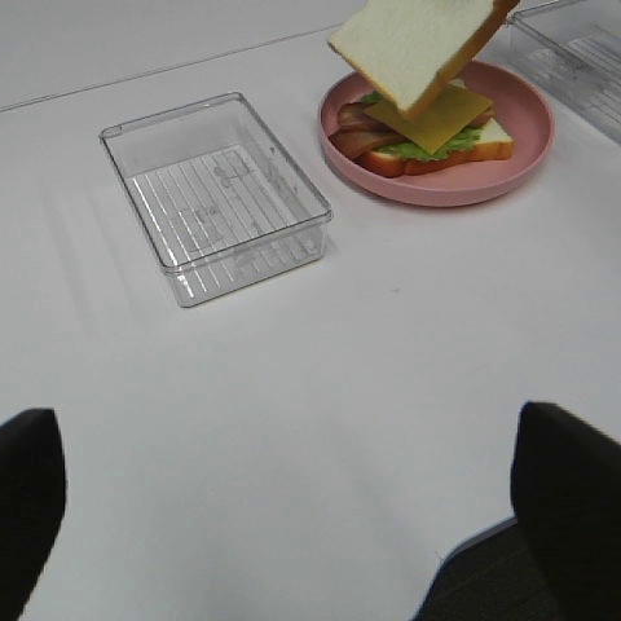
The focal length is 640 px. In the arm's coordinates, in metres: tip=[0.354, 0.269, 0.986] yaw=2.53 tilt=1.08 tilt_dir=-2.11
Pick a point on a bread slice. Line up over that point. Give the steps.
Bread slice: at (409, 45)
Going straight down, the gripper lands: below the picture
Gap right in the picture ≈ 0.081 m
Gap up in the picture ≈ 0.412 m
Picture right, in the arm's axes = (cos(yaw), sin(yaw)) = (cos(2.53), sin(2.53)) = (-0.819, 0.574)
Picture up, in the arm's axes = (-sin(yaw), cos(yaw)) = (-0.574, -0.819)
Move = gap right × picture right + gap up × picture up = 0.081 × (-0.819, 0.574) + 0.412 × (-0.574, -0.819) = (-0.303, -0.291) m
Target = tip + move = (0.354, 0.269) + (-0.303, -0.291) = (0.051, -0.022) m
Distance to move = √((-0.303)² + (-0.291)²) = 0.420 m
Lined up before the move (within 0.02 m)? 0.420 ≥ 0.02, so no
